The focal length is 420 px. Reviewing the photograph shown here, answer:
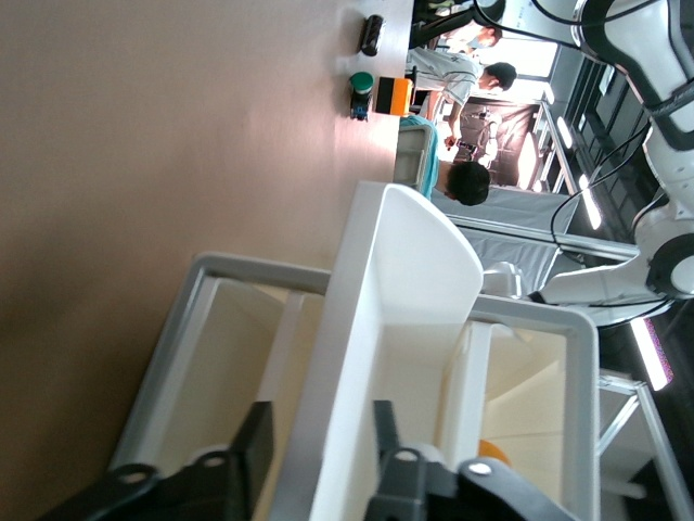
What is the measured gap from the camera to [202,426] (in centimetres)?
32.1

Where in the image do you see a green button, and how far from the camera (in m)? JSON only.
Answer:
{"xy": [360, 88], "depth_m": 0.683}

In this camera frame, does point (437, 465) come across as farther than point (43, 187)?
No

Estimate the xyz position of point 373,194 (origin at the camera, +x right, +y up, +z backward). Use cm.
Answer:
(1.1, 3.2, -19.1)

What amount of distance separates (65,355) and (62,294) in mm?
34

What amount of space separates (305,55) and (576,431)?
0.444 metres

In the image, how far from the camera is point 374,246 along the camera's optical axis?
0.223 metres

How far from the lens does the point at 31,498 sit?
0.711ft

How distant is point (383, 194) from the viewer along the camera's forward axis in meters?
0.192

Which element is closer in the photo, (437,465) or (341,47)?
(437,465)

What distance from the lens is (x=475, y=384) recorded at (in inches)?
10.58

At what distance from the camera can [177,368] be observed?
29.3 centimetres

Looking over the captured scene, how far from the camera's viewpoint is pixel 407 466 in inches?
4.41

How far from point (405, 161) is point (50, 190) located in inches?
72.22

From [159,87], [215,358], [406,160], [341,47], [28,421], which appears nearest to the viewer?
[28,421]

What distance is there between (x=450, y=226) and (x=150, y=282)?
0.197 meters

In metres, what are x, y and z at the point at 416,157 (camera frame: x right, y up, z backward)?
(0.303, 0.488, -1.912)

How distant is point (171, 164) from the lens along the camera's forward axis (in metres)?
0.277
